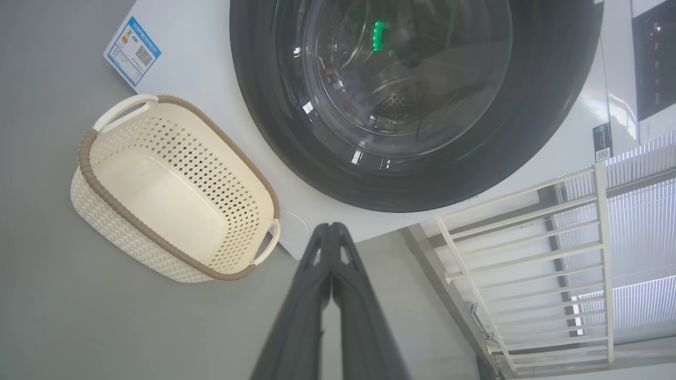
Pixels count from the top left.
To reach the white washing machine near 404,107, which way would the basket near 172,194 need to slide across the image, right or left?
right
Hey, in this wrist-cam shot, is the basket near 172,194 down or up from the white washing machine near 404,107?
down
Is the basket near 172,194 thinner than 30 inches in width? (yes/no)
yes
